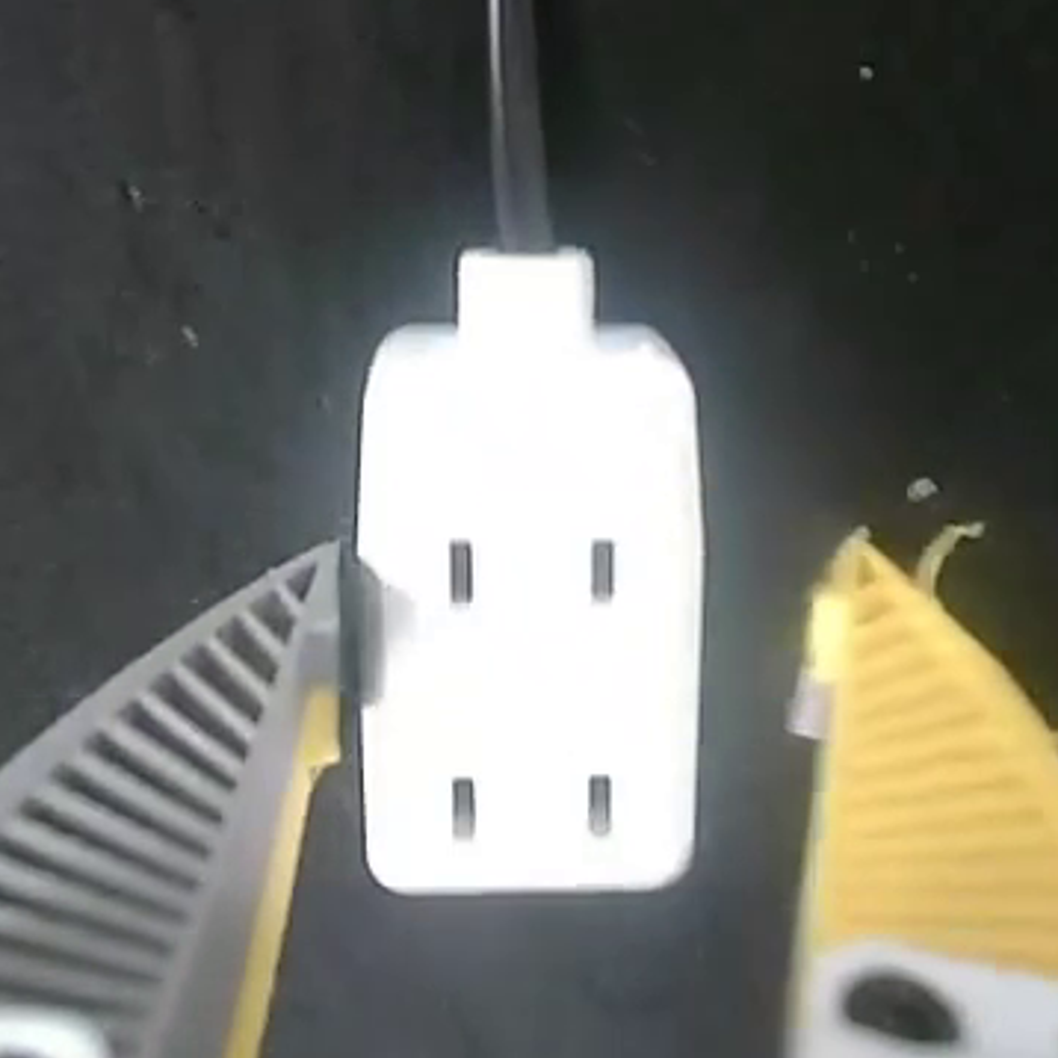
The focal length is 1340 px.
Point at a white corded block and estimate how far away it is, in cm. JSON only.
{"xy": [533, 545], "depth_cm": 11.8}
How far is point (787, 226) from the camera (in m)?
0.13
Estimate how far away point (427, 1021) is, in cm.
15.4
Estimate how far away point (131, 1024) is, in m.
0.07
